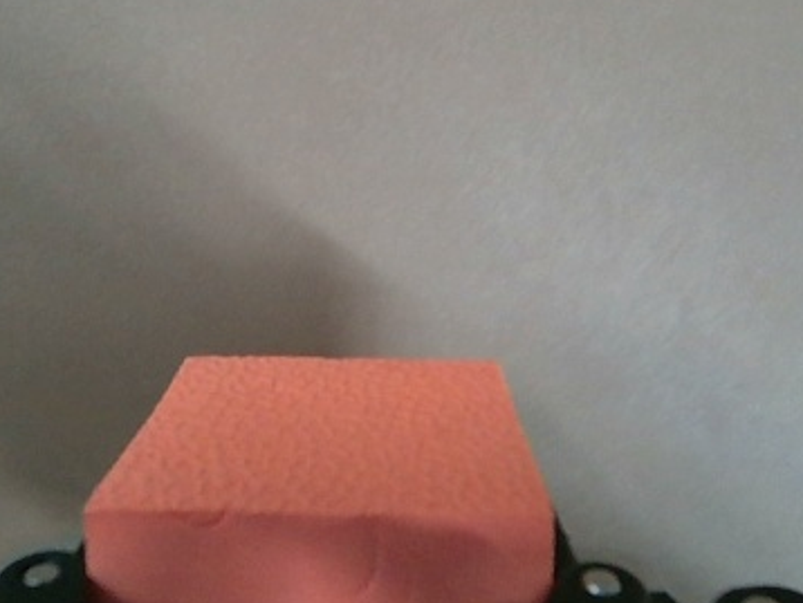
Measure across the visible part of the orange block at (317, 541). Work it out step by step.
Physical span ≈ 5.7 cm
Edges: (86, 541), (552, 541)
Span in the image = 552 − 86 = 466 px
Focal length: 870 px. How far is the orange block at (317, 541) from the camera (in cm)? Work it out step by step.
Depth = focal length × physical span / span in the image = 870 × 5.7 / 466 = 10.6 cm
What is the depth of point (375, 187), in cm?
20.2
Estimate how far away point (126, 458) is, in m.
0.117
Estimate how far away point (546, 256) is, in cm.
21.0
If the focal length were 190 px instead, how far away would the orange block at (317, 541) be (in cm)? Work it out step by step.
Depth = focal length × physical span / span in the image = 190 × 5.7 / 466 = 2.3 cm
